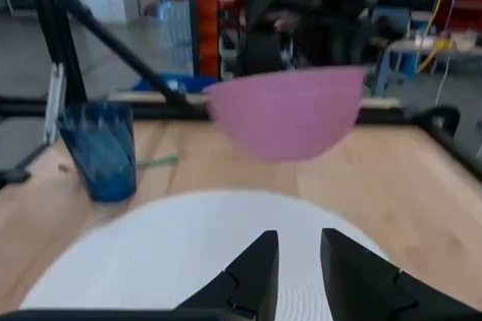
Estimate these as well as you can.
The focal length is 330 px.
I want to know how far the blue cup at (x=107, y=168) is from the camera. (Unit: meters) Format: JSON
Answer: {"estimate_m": 0.418}
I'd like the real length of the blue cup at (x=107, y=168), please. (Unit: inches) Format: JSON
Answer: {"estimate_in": 5.2}
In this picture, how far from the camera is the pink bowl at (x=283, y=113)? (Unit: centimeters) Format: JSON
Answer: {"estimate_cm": 25.6}
